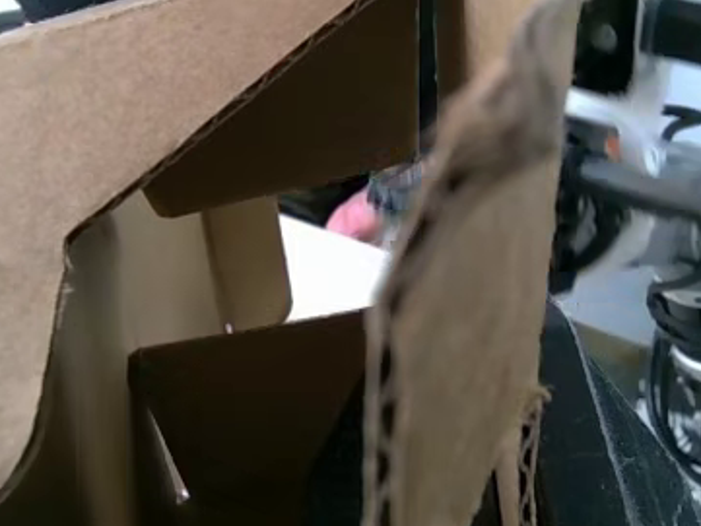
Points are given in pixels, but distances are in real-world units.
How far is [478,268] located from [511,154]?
0.011 m

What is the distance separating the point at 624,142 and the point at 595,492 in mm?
195

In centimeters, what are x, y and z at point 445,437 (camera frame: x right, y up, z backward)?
(0.9, -1.7, -7.5)

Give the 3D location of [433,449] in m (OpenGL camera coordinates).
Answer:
(0.008, -0.018, -0.074)

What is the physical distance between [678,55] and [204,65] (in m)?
0.205

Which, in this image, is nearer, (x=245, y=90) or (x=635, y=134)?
(x=245, y=90)

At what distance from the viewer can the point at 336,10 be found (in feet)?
0.205

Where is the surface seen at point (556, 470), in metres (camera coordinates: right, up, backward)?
(0.021, -0.021, -0.077)

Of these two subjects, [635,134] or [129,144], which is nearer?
[129,144]

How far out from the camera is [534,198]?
0.077 meters

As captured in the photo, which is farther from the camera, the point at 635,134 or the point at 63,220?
the point at 635,134

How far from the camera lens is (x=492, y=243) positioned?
7.3 cm

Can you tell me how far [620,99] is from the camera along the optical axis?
0.241 metres

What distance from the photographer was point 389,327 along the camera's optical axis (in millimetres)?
69

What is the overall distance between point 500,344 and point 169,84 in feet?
0.133

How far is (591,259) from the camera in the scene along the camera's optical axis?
0.884 feet

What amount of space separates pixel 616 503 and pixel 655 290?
0.324m

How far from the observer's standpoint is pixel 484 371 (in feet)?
0.252

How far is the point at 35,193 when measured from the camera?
0.197 ft

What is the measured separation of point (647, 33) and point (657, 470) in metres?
0.187

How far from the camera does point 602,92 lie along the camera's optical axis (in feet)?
0.795
